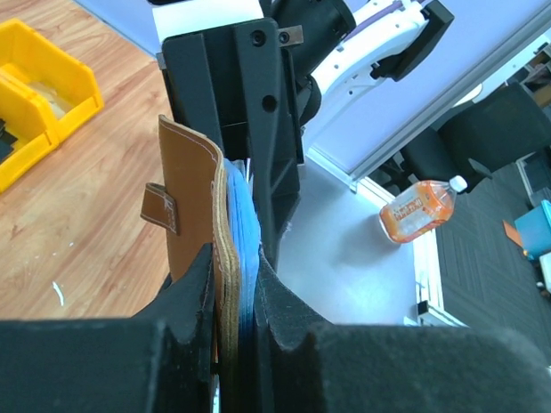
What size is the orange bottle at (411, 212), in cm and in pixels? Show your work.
Real size ≈ 20.1 cm
Opposite edges: (383, 229), (465, 182)
Apparent size = √((465 − 383)² + (229 − 182)²) = 95 px
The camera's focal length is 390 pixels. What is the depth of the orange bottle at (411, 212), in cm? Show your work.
Depth = focal length × real size / apparent size = 390 × 20.1 / 95 = 82.5 cm
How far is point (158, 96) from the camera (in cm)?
78.8
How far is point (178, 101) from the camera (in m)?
0.190
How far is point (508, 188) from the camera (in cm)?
429.7
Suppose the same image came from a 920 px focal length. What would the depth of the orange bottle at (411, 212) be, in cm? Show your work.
Depth = focal length × real size / apparent size = 920 × 20.1 / 95 = 194.7 cm
